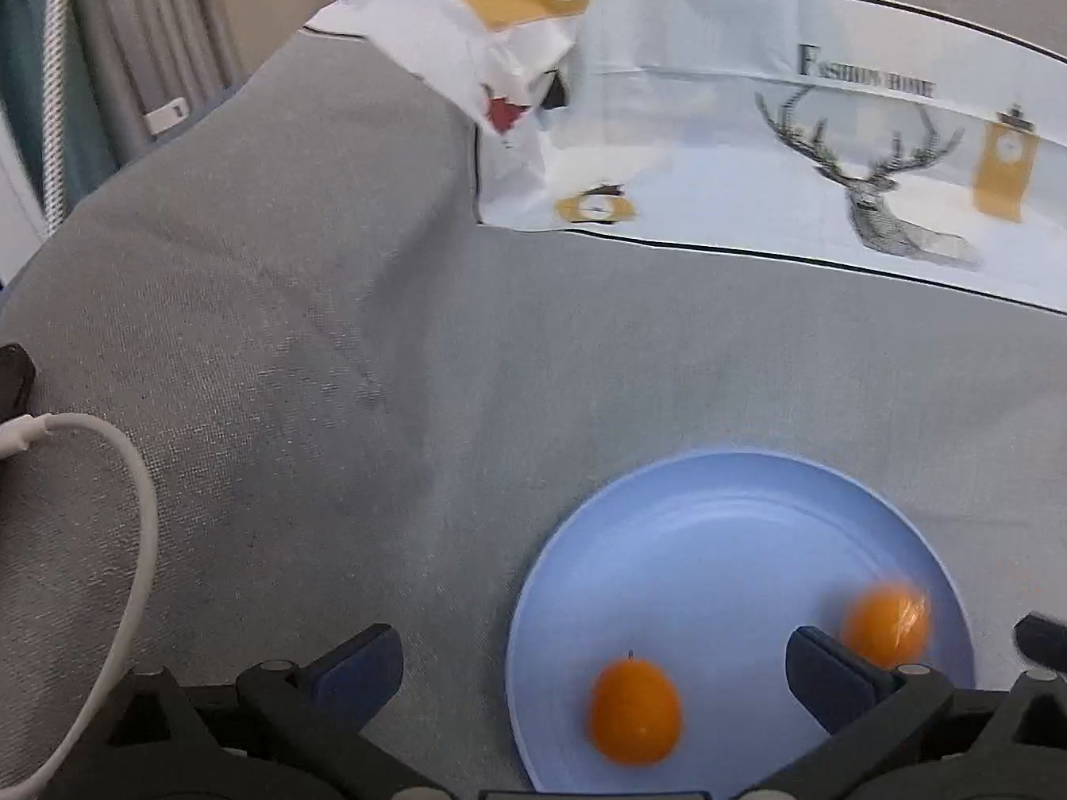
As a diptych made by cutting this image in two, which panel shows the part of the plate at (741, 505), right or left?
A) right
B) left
A) right
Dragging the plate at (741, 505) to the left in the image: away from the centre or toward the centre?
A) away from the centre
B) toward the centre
B) toward the centre
